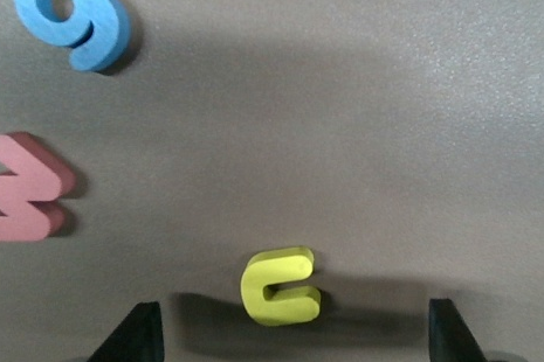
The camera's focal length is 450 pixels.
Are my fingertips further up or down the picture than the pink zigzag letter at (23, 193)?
In the picture, the fingertips appear further down.
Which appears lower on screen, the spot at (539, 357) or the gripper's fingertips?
In the picture, the spot at (539, 357) appears lower than the gripper's fingertips.
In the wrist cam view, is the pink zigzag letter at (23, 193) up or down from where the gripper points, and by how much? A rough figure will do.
It's 5 centimeters up.
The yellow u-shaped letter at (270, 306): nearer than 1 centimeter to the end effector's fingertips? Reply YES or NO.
NO.
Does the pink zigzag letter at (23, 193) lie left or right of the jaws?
Left for the pink zigzag letter at (23, 193).
